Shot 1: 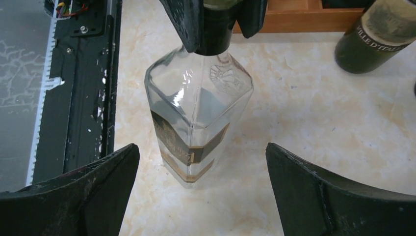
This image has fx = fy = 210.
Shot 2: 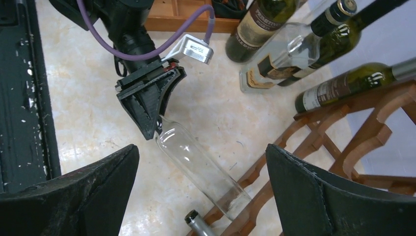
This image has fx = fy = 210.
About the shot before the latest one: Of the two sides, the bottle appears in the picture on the right.
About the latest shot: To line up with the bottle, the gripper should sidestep right.
